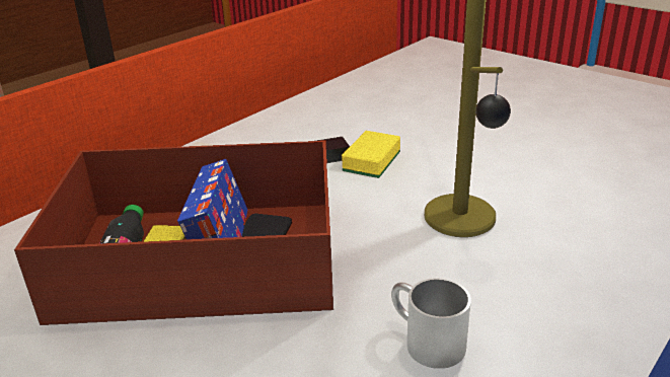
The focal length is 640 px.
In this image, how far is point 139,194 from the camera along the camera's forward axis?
104.3cm

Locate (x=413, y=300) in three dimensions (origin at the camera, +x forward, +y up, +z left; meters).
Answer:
(0.770, -0.134, -0.093)

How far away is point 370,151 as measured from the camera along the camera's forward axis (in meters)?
1.161

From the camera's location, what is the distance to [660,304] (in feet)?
2.744

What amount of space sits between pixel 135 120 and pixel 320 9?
58.3cm

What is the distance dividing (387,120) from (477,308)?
1.969 feet

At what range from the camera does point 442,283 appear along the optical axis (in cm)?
77.7

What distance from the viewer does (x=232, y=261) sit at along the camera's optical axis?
31.61 inches

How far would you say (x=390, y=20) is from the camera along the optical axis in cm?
188.6

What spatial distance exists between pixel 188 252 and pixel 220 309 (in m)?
0.097

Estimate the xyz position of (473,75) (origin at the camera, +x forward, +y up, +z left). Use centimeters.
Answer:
(89.1, 15.7, -19.3)

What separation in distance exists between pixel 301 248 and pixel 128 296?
23.1 cm

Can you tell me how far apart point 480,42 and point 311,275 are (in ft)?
1.271

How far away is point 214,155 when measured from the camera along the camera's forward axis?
1.013 m

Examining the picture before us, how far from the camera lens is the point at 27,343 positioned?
81.6 cm

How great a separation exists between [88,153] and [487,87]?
902mm

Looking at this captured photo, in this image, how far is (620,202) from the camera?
1052mm

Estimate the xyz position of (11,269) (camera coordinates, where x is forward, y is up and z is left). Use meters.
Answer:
(0.949, -0.117, 0.470)
